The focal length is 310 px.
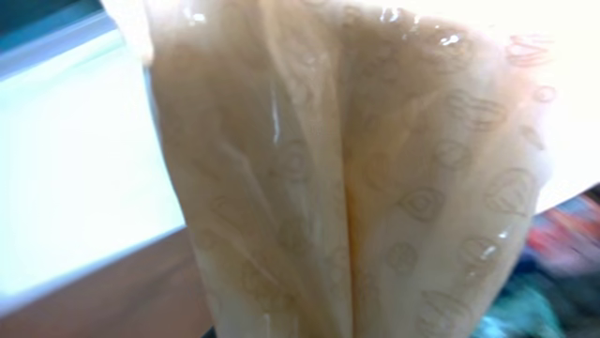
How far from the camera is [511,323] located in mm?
343

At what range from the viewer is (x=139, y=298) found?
0.550 meters

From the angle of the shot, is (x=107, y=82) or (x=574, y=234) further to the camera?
(x=107, y=82)

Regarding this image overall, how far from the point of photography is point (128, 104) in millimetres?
409

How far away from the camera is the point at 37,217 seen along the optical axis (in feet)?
1.538

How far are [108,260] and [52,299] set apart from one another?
128mm

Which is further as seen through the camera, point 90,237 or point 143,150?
point 90,237

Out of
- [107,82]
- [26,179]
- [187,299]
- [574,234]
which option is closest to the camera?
[574,234]

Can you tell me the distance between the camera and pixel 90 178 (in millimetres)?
453

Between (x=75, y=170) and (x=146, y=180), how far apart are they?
97 mm

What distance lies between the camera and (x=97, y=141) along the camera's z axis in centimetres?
42.9

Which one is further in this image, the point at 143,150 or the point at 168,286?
the point at 168,286

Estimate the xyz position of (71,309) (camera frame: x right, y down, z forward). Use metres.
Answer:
(-0.435, 0.265, 0.569)

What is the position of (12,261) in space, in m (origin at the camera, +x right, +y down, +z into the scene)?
(-0.493, 0.157, 0.514)

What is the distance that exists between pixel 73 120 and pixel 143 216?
21.6 centimetres

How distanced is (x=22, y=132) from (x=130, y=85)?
0.156 metres

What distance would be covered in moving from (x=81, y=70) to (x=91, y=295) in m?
0.436

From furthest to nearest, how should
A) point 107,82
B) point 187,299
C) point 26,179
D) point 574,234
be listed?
point 187,299
point 26,179
point 107,82
point 574,234

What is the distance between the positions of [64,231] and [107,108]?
0.252 metres

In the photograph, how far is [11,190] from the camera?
0.431 m

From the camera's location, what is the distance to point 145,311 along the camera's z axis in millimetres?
533

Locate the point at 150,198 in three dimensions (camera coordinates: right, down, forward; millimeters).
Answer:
(-263, 51, 527)

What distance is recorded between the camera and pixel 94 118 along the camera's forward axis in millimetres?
403
